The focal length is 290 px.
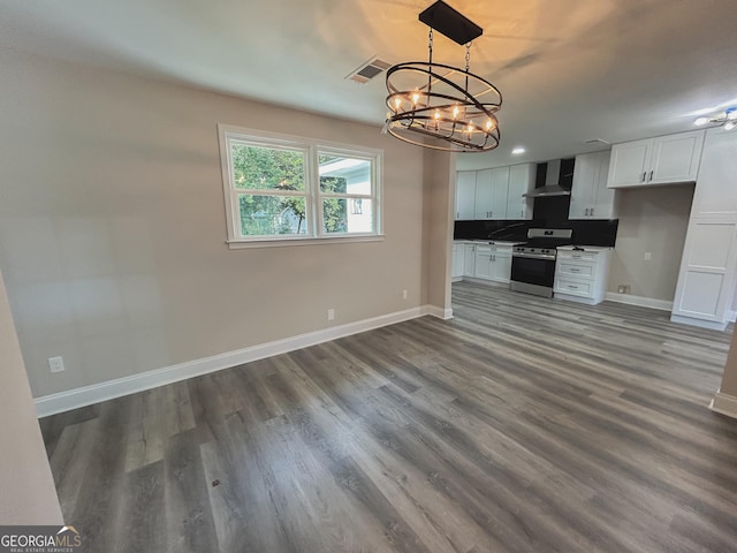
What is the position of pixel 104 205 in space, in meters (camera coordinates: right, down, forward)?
(-2.08, -0.56, 2.29)

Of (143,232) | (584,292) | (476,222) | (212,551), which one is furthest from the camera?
(476,222)

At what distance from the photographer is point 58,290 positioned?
2.21 metres

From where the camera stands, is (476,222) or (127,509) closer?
(127,509)

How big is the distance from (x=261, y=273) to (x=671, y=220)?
5.97m

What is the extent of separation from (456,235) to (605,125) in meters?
4.24

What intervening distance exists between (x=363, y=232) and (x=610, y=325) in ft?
11.8

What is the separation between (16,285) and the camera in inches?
82.0

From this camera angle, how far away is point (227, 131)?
2717mm

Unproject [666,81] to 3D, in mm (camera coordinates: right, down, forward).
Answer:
(2441, -1601, 2387)

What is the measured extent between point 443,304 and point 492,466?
2.68 meters

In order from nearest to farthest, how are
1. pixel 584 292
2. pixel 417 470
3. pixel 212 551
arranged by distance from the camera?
pixel 212 551, pixel 417 470, pixel 584 292

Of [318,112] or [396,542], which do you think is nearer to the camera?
[396,542]

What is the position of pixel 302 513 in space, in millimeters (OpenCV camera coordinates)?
(-338, 1207, 1484)

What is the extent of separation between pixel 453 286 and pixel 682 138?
3996 millimetres

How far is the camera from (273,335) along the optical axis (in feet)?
10.5

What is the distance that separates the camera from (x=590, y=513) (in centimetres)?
146

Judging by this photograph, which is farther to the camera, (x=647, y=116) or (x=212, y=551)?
(x=647, y=116)

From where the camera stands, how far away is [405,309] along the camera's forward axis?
4344mm

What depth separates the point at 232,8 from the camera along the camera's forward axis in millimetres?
1606

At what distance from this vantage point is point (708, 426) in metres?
2.04

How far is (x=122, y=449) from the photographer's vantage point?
190cm

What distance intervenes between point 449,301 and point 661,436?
2.62 meters
